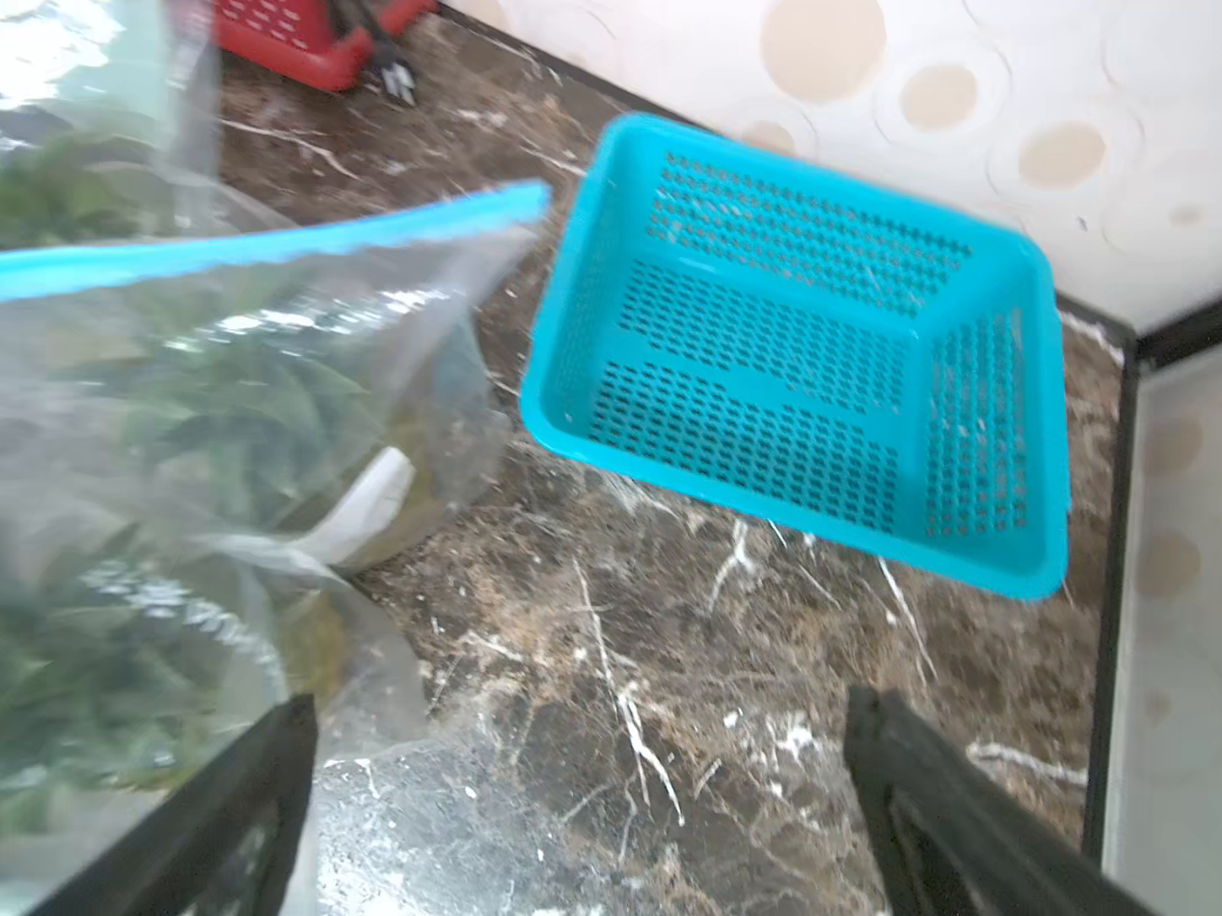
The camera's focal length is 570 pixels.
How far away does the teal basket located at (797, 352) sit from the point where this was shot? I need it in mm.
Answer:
503mm
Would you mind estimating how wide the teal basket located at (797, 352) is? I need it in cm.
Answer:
35.9cm
